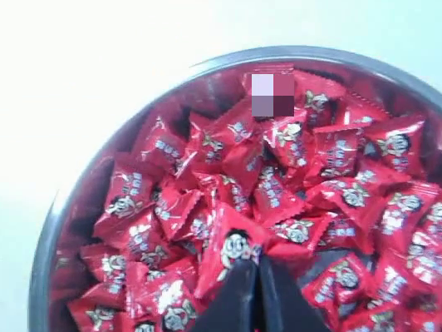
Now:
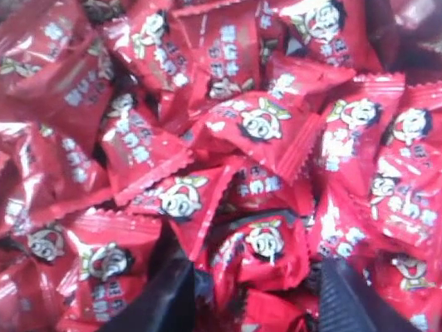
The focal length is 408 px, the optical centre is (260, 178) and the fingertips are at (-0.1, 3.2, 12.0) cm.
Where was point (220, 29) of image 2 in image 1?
[336, 141]
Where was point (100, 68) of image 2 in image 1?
[261, 151]
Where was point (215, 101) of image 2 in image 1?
[324, 179]
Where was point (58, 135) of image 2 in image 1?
[231, 185]
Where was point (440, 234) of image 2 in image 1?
out of view
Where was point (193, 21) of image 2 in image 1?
[323, 135]
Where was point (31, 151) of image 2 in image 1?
[217, 192]
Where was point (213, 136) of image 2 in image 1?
[325, 198]
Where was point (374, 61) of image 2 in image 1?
[421, 172]
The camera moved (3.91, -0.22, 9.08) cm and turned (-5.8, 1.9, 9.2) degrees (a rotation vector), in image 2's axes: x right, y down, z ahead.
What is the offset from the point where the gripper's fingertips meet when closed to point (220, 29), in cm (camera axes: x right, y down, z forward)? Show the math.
Match in image 1: (336, 141)
Lens distortion: small
Without the rotation = (336, 141) rotated by (5.8, -1.9, -9.2) degrees = (313, 89)
Shift in x = 313 - 220 = 93 px
Pixels from centre = 313 - 260 = 53 px
Depth = (focal length * move right - pixels from centre * move ahead) / shift = (408 * 3.91 - 53 * 9.08) / 93 = (1595.28 - 481.24) / 93 = 1114.04 / 93 = 12.0 cm
Right of the camera = (x - centre x) * depth / focal length = (220 - 260) * 12.0 / 408 = -1.2 cm
Down from the camera = (y - centre y) * depth / focal length = (29 - 178) * 12.0 / 408 = -4.4 cm
From the fingertips = (right, down, depth) - fingertips = (-1.2, -4.4, 12.0) - (-0.1, 3.2, 12.0) = (-1.1, -7.6, 0.0) cm
Between the fingers? no
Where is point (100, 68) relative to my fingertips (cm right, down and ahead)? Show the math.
Match in image 1: (261, 151)
Lens distortion: small
Without the rotation = (261, 151) rotated by (5.8, -1.9, -9.2) degrees = (240, 111)
Shift in x = 240 - 100 = 140 px
Pixels from centre = 240 - 260 = -20 px
Depth = (focal length * move right - pixels from centre * move ahead) / shift = (408 * 3.91 - (-20) * 9.08) / 140 = (1595.28 - (-181.6)) / 140 = 1776.88 / 140 = 12.7 cm
Right of the camera = (x - centre x) * depth / focal length = (100 - 260) * 12.7 / 408 = -5.0 cm
Down from the camera = (y - centre y) * depth / focal length = (68 - 178) * 12.7 / 408 = -3.4 cm
From the fingertips = (right, down, depth) - fingertips = (-5.0, -3.4, 12.7) - (-0.1, 3.2, 12.0) = (-4.9, -6.6, 0.7) cm
Between the fingers? no
